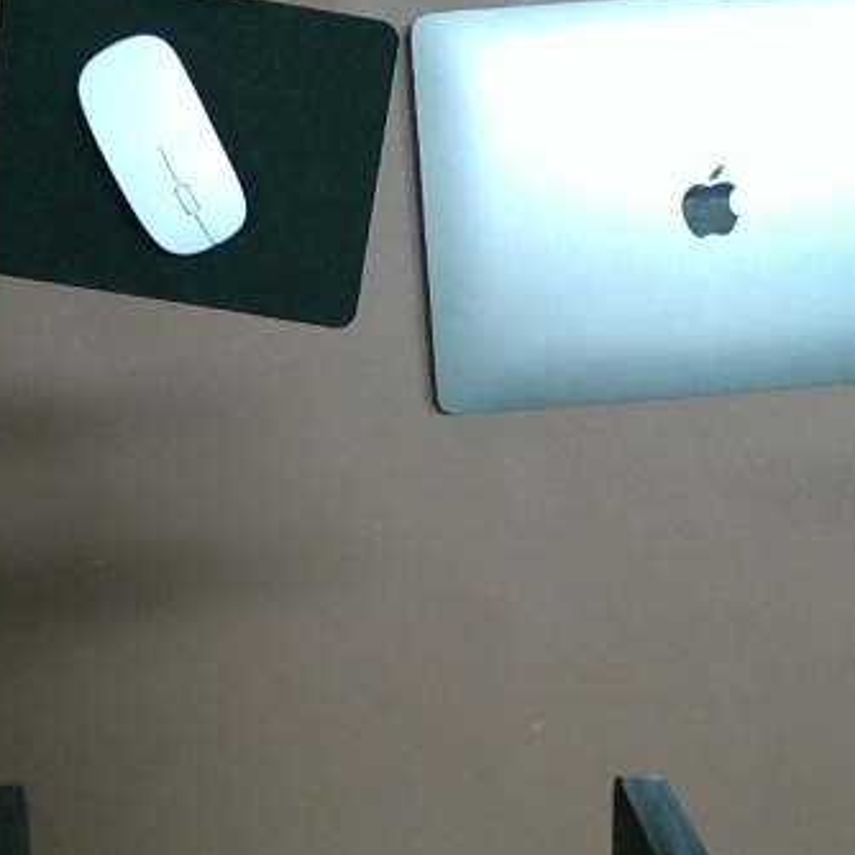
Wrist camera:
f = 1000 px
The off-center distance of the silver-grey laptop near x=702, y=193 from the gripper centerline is 17.7 centimeters right.
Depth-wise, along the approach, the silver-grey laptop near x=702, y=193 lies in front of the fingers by 38.1 centimeters.
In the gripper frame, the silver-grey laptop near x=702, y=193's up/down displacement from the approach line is 15.5 centimeters up.
